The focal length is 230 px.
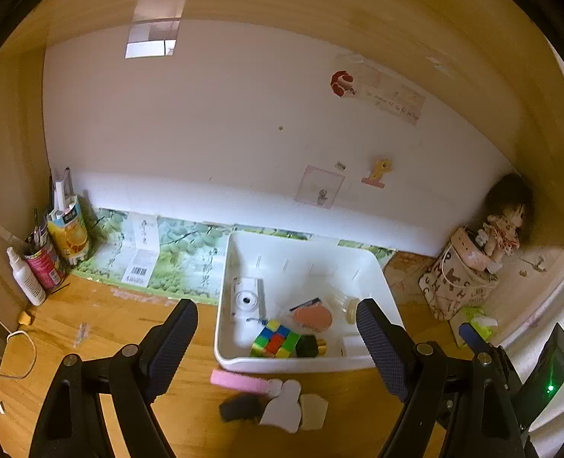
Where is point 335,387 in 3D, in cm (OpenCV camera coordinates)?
(9.2, 26.1, 31.3)

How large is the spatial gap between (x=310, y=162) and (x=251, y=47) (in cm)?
20.0

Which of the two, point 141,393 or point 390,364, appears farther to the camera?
point 390,364

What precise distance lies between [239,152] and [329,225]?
21.5 cm

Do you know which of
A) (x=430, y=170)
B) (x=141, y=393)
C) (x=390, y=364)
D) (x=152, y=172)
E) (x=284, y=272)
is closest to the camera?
(x=141, y=393)

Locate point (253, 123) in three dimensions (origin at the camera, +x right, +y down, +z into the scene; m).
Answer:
(-0.040, -0.154, 0.313)

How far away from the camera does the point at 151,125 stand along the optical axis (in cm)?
29.1

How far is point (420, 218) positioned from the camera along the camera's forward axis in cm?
44.7

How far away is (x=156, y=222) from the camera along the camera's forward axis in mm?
399

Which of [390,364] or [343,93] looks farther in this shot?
[343,93]

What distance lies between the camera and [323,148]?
1.133 feet

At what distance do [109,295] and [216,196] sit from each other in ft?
0.903

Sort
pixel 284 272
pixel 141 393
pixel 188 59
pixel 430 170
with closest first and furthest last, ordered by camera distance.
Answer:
pixel 141 393 → pixel 188 59 → pixel 430 170 → pixel 284 272

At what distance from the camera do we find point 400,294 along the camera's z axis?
528 millimetres

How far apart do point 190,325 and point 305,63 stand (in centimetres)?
33.0

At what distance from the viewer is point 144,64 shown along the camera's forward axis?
0.752ft

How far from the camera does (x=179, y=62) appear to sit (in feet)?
0.787

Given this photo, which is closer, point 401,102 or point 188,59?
point 188,59

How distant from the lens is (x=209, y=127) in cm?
30.9

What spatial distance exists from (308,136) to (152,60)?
26.6 cm

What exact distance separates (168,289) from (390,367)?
407 millimetres

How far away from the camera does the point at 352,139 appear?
33.8 cm

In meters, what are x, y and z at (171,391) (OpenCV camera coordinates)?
(-0.157, 0.233, 0.245)
